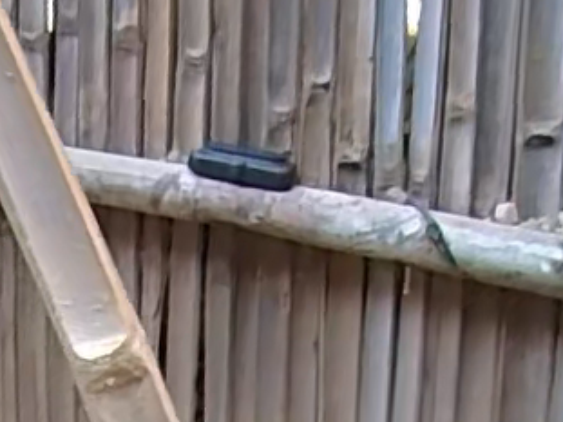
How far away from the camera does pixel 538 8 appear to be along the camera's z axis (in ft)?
3.093

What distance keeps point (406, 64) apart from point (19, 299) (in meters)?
0.529

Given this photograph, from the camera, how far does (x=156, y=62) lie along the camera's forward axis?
1.083 metres

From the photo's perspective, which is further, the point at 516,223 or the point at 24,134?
the point at 516,223

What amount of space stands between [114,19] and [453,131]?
0.367 metres

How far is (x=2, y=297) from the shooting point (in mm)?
1201

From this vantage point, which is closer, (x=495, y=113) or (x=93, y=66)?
(x=495, y=113)

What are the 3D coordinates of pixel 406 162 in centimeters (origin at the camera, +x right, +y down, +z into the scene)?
(12.3, -4.9, 102.4)

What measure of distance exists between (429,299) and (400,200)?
0.101 m

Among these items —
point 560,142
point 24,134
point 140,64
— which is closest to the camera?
point 24,134

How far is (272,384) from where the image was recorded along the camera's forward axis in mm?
1141

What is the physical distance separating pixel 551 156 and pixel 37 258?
693 millimetres

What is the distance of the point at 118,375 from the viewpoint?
0.377 meters

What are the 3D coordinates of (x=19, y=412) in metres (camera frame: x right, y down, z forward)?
(-0.315, 0.241, 1.240)

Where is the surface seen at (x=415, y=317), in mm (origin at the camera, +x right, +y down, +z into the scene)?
(133, 106, 1042)

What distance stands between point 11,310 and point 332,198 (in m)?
0.431

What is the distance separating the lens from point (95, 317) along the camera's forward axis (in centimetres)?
37.5

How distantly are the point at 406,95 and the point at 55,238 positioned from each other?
26.31 inches

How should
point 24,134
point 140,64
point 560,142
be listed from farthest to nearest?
point 140,64 > point 560,142 > point 24,134

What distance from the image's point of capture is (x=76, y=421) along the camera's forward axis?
1.215m

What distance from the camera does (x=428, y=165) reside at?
1017 millimetres

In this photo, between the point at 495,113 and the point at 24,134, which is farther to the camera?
the point at 495,113

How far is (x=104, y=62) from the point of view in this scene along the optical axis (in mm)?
1111
